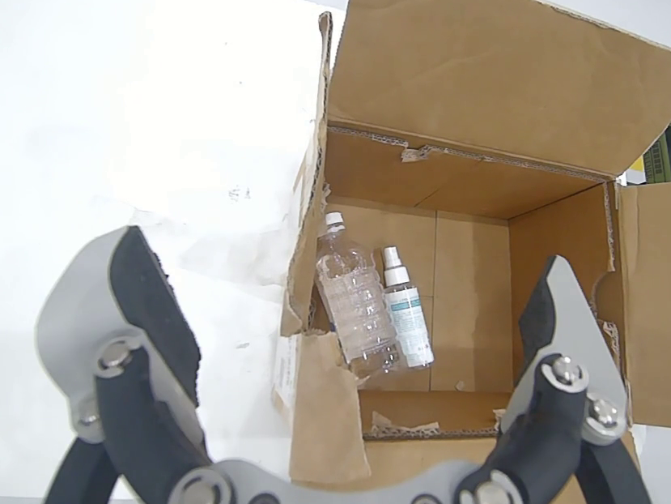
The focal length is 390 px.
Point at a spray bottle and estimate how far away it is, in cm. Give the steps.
Location: (401, 316)
Opposite edges: (387, 246), (421, 367)
Apparent size = √((421 − 387)² + (367 − 246)²) = 126 px
Real size ≈ 13.9 cm
Distance from the camera = focal length × real size ÷ apparent size = 390 × 13.9 ÷ 126 = 43.0 cm
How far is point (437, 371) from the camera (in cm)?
45.9
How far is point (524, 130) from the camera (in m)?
0.331
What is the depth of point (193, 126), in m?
0.438
